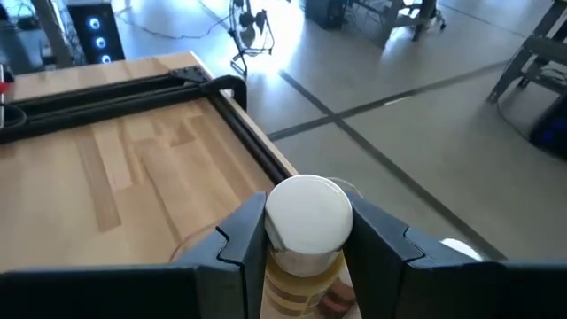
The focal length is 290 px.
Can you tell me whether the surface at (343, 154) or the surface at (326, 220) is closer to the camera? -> surface at (326, 220)
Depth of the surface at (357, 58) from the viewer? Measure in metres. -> 2.59
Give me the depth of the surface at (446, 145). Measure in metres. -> 1.84
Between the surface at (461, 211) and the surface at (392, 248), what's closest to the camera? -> surface at (392, 248)
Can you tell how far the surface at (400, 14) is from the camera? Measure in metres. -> 2.82
